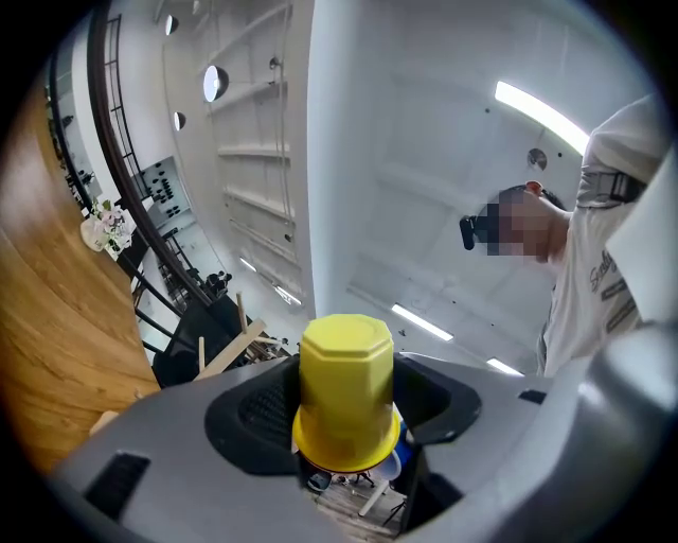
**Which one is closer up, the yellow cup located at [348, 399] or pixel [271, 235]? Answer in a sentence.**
It's the yellow cup located at [348, 399].

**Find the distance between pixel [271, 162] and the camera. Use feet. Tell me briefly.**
10.9 feet or so.

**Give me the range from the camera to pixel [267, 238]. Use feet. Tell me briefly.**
16.9 feet from the camera.

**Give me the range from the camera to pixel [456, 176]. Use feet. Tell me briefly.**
Maybe 5.7 feet.

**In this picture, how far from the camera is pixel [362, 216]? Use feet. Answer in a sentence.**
That's 9.3 feet.

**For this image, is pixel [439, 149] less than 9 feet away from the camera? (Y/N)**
Y.

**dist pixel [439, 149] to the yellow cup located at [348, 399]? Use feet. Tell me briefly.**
Just about 8.9 feet.

